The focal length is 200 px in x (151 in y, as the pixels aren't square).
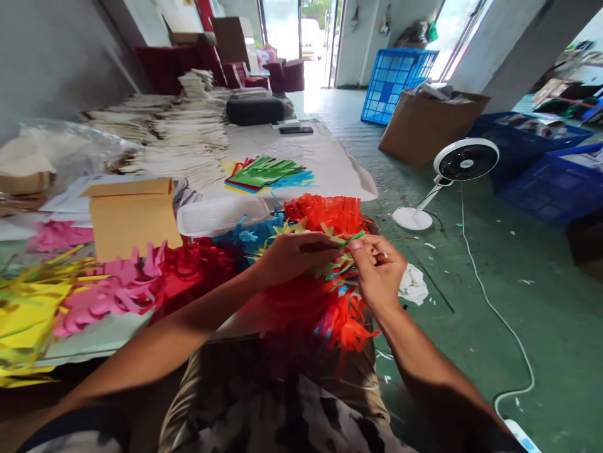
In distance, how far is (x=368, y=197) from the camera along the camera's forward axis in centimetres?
58.1

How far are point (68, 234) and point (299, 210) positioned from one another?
1.872 feet

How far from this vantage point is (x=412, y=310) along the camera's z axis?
1067 millimetres

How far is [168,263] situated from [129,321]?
0.148 metres

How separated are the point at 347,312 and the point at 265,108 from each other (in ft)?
3.969

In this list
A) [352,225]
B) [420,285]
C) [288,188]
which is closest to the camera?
[420,285]

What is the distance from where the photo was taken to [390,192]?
6.130 ft

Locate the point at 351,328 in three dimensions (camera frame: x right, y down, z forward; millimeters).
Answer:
(80, 216, 313)

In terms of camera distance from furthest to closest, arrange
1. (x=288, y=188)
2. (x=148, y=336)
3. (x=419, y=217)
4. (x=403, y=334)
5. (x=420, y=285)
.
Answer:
1. (x=419, y=217)
2. (x=288, y=188)
3. (x=420, y=285)
4. (x=403, y=334)
5. (x=148, y=336)

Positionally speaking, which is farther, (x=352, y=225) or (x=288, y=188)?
(x=288, y=188)

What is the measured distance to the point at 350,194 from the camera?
59.1 cm

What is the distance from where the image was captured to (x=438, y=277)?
128.2 centimetres

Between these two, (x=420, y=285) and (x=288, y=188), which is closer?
(x=420, y=285)

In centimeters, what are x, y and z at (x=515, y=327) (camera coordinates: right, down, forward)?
(120.6, 75.0, 108.3)

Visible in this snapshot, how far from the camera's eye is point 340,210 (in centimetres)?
52.0

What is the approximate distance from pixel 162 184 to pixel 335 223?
412 mm

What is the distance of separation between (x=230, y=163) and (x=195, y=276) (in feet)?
1.761

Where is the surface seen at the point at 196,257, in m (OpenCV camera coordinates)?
(-0.204, 0.078, 0.385)

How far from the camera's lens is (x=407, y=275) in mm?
385

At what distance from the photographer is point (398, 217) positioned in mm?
1568

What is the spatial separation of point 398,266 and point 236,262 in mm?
296

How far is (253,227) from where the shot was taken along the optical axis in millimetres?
443

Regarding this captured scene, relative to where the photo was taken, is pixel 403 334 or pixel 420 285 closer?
pixel 403 334
